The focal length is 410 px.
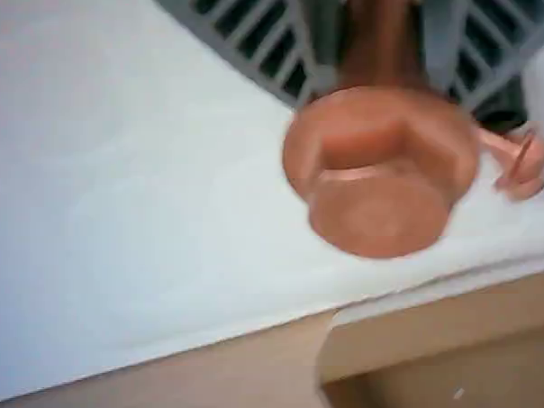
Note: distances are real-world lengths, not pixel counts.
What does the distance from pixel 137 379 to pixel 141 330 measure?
1.19 inches

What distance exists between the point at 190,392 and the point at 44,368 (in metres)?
0.093

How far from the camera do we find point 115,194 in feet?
0.871

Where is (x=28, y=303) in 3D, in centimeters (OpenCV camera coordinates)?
(-15.7, 6.4, 26.2)

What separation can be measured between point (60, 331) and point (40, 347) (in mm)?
15

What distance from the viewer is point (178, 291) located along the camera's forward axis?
0.883 ft

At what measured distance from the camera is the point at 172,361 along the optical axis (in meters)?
0.267

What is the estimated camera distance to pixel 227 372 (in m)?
0.273

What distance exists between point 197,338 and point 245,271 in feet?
0.177

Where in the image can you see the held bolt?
(378, 171)

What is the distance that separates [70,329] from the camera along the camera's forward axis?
26.5 cm

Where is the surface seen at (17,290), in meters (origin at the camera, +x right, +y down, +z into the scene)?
(-0.163, 0.055, 0.260)

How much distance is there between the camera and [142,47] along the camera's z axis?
251 millimetres

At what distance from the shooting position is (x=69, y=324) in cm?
26.5

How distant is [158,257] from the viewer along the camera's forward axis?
26.8 cm
